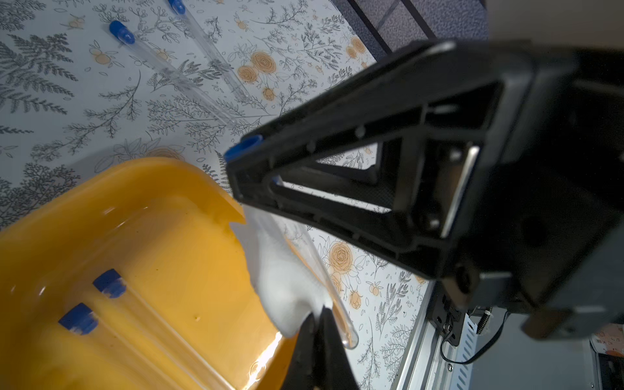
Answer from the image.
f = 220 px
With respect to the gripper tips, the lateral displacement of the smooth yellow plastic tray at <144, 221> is 6 inches left.
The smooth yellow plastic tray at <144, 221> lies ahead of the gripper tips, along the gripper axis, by 5 inches.
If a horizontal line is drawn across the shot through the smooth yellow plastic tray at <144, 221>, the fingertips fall below it.
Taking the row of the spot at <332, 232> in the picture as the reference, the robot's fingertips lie below it.
